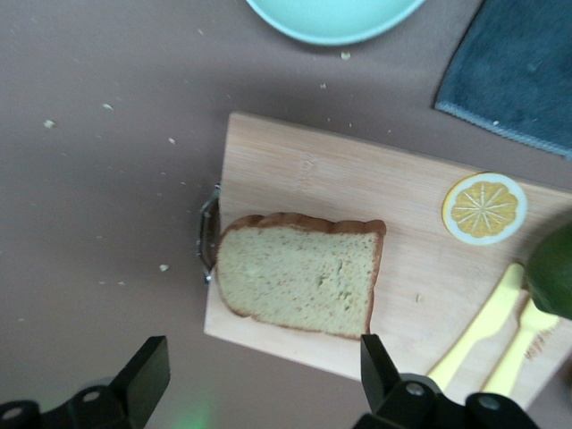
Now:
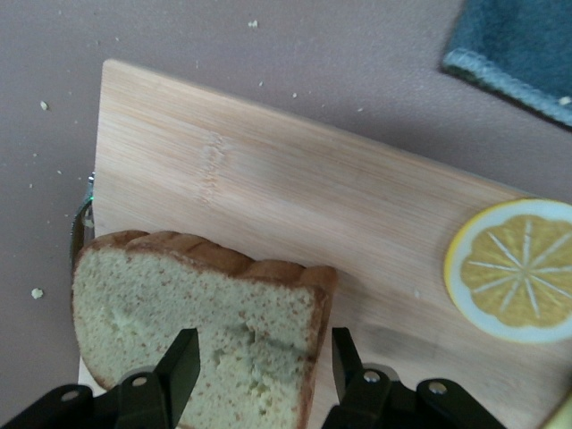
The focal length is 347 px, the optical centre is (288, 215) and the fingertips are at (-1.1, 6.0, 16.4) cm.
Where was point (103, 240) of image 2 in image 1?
[240, 223]
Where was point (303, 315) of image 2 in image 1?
[370, 248]
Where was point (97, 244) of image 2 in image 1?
[237, 226]
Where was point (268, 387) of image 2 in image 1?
[350, 292]
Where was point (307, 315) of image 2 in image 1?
[373, 247]
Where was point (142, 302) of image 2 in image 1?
[268, 257]
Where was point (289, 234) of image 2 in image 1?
[354, 205]
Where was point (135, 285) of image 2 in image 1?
[264, 247]
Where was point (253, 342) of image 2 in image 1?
[341, 268]
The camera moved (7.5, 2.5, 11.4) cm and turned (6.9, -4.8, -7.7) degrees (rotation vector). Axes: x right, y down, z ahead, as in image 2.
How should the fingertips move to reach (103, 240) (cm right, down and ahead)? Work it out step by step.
Same point in image 1: (240, 223)
Lens distortion: small
Corrected for the turn = (240, 223) rotated by (-6.9, 4.8, 7.7) degrees = (266, 260)
Parallax in x = 266 - 103 = 163 px
Pixels from centre = 266 - 288 = -22 px
Depth = (focal length * move right - pixels from centre * move ahead) / parallax = (347 * 7.5 - (-22) * 11.4) / 163 = (2602.5 - (-250.8)) / 163 = 2853.3 / 163 = 17.5 cm
Right of the camera = (x - centre x) * depth / focal length = (103 - 288) * 17.5 / 347 = -9.3 cm
Down from the camera = (y - centre y) * depth / focal length = (240 - 215) * 17.5 / 347 = 1.3 cm
From the fingertips = (right, down, depth) - fingertips = (-9.3, 1.3, 17.5) - (-1.1, 6.0, 16.4) = (-8.2, -4.7, 1.1) cm
Is that point where the fingertips would close? no
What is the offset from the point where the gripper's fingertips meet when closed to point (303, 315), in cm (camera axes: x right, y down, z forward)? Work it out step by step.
Same point in image 1: (370, 248)
Lens distortion: small
Corrected for the turn = (370, 248) rotated by (-6.9, 4.8, 7.7) degrees = (395, 305)
Parallax in x = 395 - 303 = 92 px
Pixels from centre = 395 - 288 = 107 px
Depth = (focal length * move right - pixels from centre * move ahead) / parallax = (347 * 7.5 - 107 * 11.4) / 92 = (2602.5 - 1219.8) / 92 = 1382.7 / 92 = 15.0 cm
Right of the camera = (x - centre x) * depth / focal length = (303 - 288) * 15.0 / 347 = 0.6 cm
Down from the camera = (y - centre y) * depth / focal length = (315 - 215) * 15.0 / 347 = 4.3 cm
From the fingertips = (right, down, depth) - fingertips = (0.6, 4.3, 15.0) - (-1.1, 6.0, 16.4) = (1.7, -1.7, -1.4) cm
Is that point where the fingertips would close? maybe
